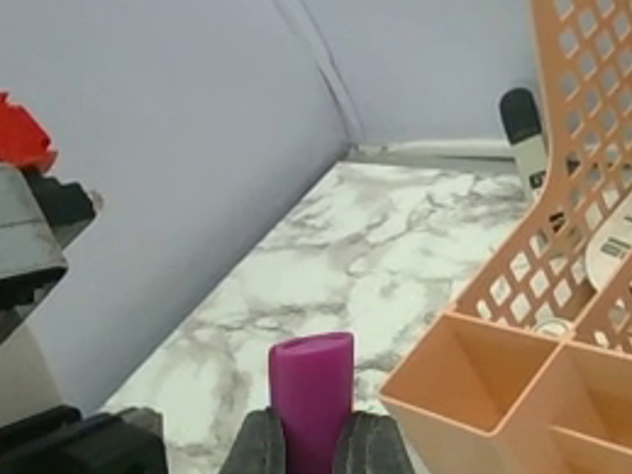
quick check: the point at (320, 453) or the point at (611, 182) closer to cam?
point at (320, 453)
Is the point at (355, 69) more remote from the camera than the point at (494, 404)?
Yes
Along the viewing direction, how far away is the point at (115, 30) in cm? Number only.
81.2
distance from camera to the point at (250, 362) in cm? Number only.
74.0
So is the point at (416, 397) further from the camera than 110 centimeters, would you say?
No
